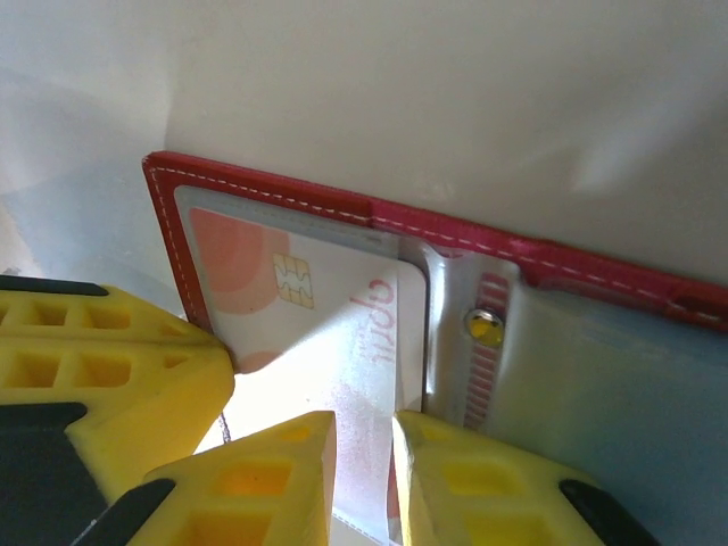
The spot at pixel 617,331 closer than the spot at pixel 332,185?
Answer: Yes
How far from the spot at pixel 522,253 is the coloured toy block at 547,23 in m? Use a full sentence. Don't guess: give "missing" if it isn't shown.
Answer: missing
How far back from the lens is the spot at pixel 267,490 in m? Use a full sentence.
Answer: The z-distance from the camera to the spot at pixel 267,490 is 0.073 meters.
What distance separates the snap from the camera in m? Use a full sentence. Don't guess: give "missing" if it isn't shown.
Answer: The snap appears at a camera distance of 0.069 meters.
